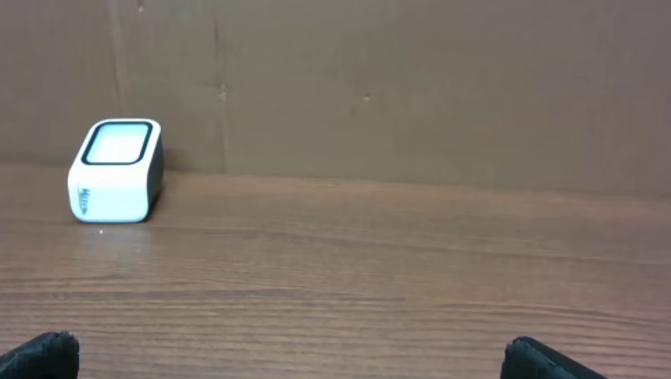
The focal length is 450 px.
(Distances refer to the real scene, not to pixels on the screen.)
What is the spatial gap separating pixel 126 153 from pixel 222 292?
0.220 meters

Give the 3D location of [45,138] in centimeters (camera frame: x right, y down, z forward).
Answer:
(-43.8, -7.8, 63.6)

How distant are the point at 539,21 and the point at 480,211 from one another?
0.742 ft

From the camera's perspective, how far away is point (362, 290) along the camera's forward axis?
405mm

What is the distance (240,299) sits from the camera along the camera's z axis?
385 millimetres

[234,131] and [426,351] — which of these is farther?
[234,131]

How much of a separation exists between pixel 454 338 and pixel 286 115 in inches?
14.08

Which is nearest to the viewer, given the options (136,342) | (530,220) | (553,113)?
(136,342)

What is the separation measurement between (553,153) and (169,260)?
0.483 metres

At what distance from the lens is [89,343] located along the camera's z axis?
32.7 centimetres

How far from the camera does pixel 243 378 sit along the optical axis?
12.17 inches

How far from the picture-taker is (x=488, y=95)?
1.879 feet

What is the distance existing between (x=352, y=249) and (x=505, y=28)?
31.3 centimetres

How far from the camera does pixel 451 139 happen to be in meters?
0.598

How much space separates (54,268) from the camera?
1.341 ft

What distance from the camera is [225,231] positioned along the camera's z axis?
0.486 metres

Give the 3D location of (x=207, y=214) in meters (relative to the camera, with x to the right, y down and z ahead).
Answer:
(-0.152, 0.030, 0.521)

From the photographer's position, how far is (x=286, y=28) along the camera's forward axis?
0.554m

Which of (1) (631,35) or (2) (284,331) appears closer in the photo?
(2) (284,331)

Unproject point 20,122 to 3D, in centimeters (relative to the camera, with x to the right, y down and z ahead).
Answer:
(-47.3, -10.0, 62.8)

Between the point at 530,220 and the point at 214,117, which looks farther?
the point at 214,117

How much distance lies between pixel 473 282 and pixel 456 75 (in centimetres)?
26.5

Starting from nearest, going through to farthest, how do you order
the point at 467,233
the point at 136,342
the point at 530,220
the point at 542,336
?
the point at 136,342 < the point at 542,336 < the point at 467,233 < the point at 530,220
